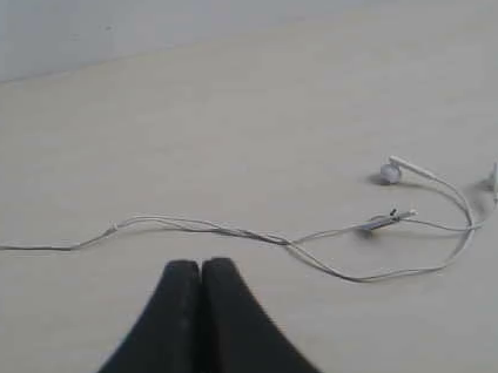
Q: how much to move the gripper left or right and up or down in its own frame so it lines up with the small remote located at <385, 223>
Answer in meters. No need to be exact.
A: Right 0.13 meters, down 0.11 meters.
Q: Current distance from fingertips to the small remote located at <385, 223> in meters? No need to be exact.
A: About 0.29 meters.
